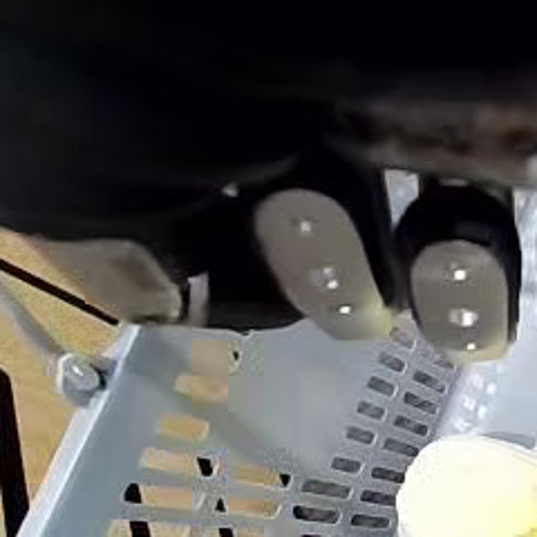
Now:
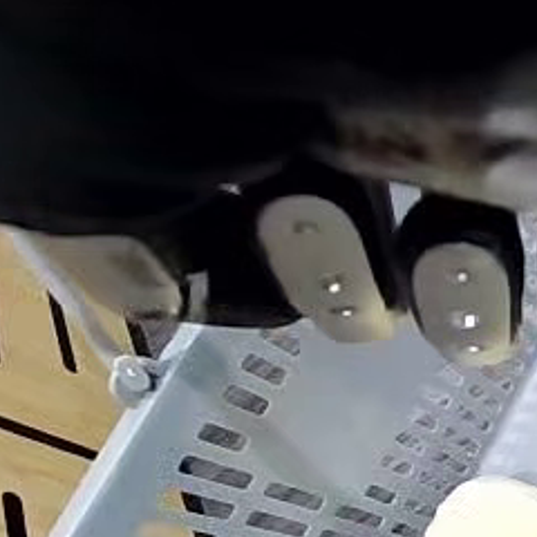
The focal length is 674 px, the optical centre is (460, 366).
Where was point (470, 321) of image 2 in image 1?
on the gripper
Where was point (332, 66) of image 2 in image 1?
on the gripper
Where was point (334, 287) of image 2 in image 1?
on the gripper
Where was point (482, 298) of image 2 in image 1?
on the gripper
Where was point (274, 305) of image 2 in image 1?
on the gripper
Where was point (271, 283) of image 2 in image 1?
on the gripper
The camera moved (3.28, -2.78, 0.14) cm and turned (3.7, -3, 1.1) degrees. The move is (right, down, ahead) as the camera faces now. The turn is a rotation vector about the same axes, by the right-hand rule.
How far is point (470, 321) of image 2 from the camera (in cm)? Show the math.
Same point in image 1: it moves with the camera, so can't triangulate
Estimated depth ≈ 9.3 cm
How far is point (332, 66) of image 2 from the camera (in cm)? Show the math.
Same point in image 1: it moves with the camera, so can't triangulate
Estimated depth ≈ 5.7 cm
